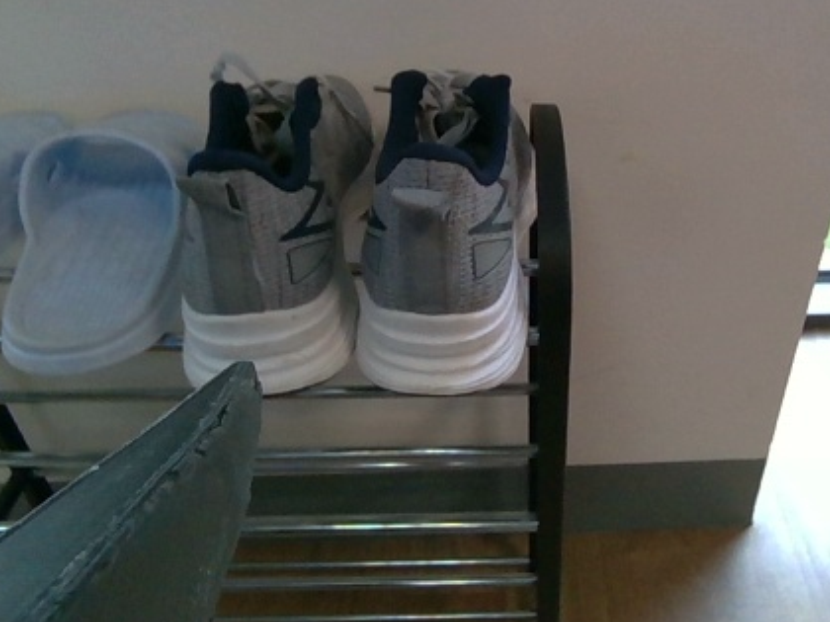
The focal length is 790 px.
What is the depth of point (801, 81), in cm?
55.5
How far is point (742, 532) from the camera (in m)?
0.90
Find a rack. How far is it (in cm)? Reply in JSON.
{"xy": [350, 601], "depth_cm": 81.0}
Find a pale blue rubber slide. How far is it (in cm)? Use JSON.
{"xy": [95, 289], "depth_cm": 39.4}
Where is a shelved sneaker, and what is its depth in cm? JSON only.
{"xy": [267, 295], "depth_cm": 36.5}
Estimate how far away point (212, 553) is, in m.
0.09
